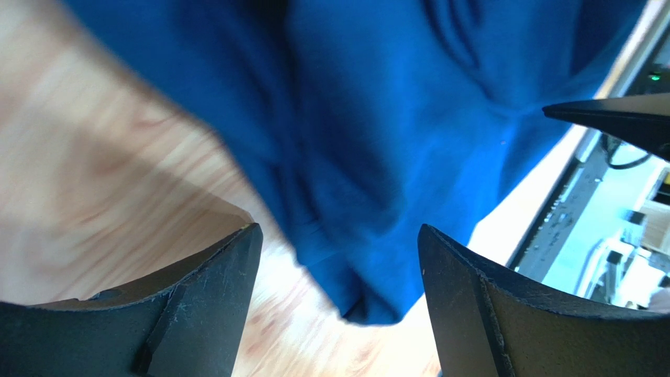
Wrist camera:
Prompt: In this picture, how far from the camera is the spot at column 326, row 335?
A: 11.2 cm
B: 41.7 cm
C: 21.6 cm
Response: C

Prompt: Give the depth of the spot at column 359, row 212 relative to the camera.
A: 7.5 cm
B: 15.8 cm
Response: B

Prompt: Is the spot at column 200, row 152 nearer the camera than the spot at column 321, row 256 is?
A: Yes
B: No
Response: A

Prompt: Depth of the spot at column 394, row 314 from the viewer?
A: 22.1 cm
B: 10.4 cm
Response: A

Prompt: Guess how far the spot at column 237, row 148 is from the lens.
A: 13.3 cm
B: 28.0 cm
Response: A

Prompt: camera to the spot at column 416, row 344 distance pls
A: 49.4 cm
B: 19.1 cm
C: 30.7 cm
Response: C

